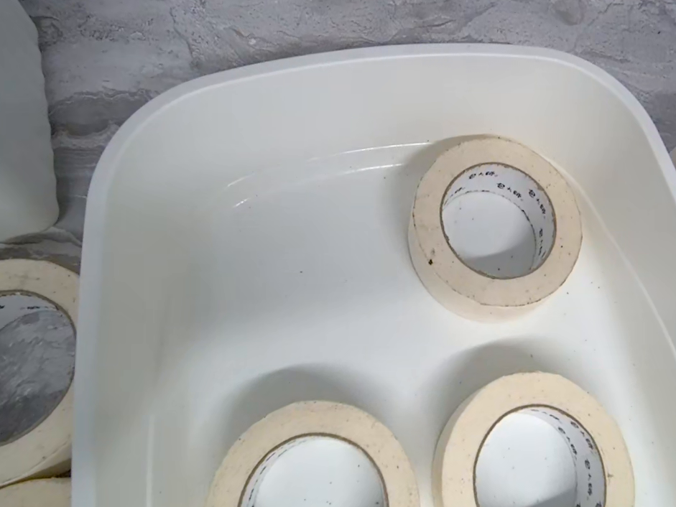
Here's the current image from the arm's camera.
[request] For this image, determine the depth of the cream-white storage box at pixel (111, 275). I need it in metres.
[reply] 0.265 metres.
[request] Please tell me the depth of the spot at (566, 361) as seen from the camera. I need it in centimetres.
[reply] 30.9 centimetres.
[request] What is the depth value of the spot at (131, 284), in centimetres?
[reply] 28.1 centimetres.
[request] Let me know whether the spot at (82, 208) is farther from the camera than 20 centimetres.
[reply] Yes.
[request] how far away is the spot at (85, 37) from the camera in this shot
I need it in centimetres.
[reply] 42.5 centimetres.
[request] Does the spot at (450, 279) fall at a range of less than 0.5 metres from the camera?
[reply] Yes.
